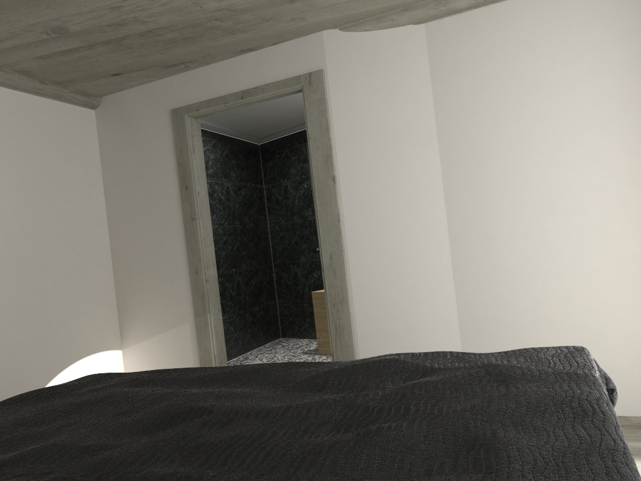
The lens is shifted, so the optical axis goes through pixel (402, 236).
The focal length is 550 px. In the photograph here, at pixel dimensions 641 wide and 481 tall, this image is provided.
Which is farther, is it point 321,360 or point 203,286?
point 321,360

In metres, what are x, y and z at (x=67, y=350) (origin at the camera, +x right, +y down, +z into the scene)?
(-2.68, 0.91, 4.37)

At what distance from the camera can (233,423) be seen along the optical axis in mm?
1493

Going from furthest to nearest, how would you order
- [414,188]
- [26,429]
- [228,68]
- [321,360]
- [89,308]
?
[321,360]
[89,308]
[228,68]
[414,188]
[26,429]

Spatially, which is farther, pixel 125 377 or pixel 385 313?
pixel 385 313

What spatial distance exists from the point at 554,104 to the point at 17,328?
409cm

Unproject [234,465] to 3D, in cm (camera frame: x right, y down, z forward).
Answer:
(-37, 51, 121)

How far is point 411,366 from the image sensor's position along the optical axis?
1.95 m

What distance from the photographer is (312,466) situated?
1.15 meters

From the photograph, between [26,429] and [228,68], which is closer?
[26,429]

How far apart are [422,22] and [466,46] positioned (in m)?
0.37

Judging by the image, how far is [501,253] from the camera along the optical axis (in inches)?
143

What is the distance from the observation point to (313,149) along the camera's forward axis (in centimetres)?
400

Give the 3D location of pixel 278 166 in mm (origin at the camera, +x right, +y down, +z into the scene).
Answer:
(-1731, -977, 7624)

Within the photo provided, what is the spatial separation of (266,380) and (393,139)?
222cm

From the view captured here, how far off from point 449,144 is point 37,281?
329cm

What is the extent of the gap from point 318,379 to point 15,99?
3846 millimetres

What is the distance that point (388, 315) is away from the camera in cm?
388

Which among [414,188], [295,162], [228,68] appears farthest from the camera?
[295,162]

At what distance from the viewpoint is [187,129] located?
449 cm

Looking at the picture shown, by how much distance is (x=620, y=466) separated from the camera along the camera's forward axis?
3.31ft

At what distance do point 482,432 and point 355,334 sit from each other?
279 centimetres

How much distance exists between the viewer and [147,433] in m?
1.54
